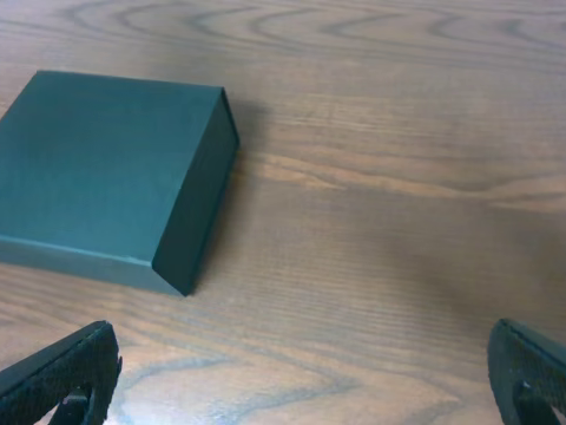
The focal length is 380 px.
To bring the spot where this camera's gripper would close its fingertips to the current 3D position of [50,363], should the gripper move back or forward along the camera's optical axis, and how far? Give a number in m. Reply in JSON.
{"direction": "back", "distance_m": 0.022}

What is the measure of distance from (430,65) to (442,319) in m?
0.305

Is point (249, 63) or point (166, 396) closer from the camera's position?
point (166, 396)

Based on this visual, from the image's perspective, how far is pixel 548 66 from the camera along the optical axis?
438mm

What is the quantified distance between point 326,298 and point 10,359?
0.284 metres

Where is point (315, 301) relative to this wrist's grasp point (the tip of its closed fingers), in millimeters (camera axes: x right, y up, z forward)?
(26, -45, 244)

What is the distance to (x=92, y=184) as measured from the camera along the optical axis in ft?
1.026

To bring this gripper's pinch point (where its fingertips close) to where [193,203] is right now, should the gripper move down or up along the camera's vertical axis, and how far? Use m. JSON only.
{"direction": "up", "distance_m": 0.042}

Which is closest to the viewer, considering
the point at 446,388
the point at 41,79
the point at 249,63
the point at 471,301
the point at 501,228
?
the point at 446,388

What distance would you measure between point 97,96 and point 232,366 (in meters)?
0.275

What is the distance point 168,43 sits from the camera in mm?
520

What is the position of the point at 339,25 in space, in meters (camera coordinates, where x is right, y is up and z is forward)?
(0.076, 0.250, 0.506)

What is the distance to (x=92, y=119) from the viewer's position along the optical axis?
0.348 metres

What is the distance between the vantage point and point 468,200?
1.209ft

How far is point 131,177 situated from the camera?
0.312 meters

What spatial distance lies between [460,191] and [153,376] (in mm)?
329

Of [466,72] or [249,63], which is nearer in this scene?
[466,72]

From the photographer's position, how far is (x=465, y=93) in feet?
1.412

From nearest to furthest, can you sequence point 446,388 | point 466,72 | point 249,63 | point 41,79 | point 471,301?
point 446,388 → point 471,301 → point 41,79 → point 466,72 → point 249,63

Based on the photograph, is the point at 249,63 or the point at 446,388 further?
the point at 249,63

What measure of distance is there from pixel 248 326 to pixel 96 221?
0.151 metres

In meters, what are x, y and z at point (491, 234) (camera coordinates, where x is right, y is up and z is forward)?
(0.196, -0.021, 0.350)

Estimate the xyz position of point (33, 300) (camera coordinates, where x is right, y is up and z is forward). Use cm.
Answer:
(-23.4, -8.3, 36.7)

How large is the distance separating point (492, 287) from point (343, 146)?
200mm

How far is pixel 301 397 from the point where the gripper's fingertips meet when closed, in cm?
23.9

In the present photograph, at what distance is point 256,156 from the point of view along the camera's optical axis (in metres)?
0.419

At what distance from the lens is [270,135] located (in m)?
0.431
